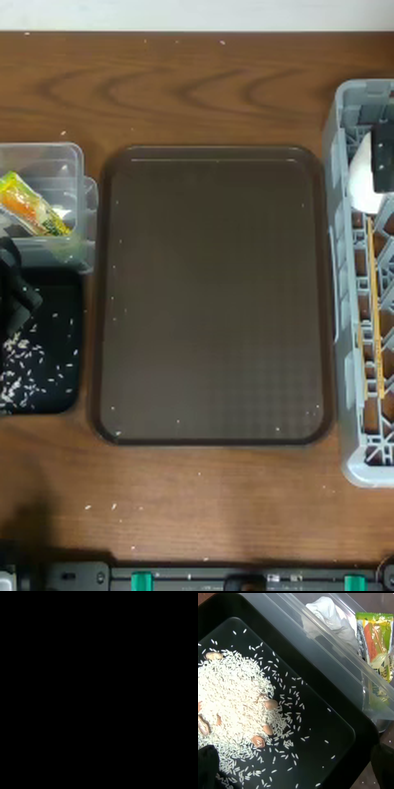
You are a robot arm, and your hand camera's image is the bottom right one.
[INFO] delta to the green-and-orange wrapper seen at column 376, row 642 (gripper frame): 11.7 cm right, 2.5 cm up, 18.1 cm forward
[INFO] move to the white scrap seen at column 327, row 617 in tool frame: 4.6 cm right, 5.7 cm up, 18.1 cm forward
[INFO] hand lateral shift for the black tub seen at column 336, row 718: 6.0 cm right
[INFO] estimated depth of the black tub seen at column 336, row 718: 24.9 cm
